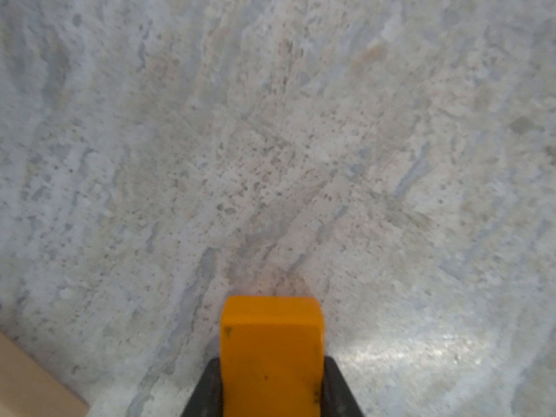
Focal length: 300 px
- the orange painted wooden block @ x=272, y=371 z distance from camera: 8.0 cm
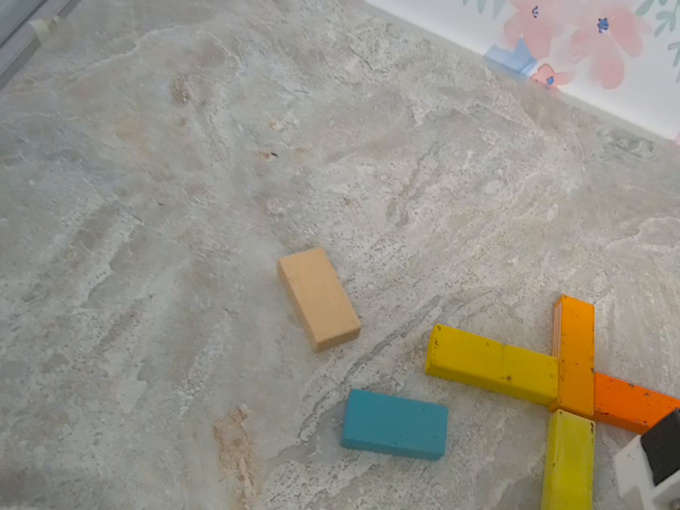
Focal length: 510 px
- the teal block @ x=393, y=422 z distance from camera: 28.5 cm
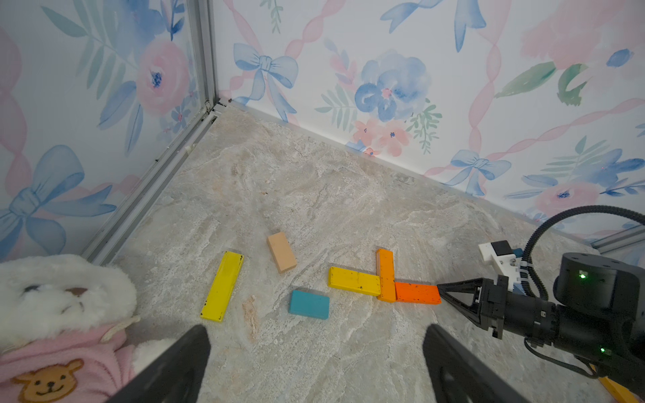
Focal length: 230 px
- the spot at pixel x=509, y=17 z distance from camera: 36.9 cm
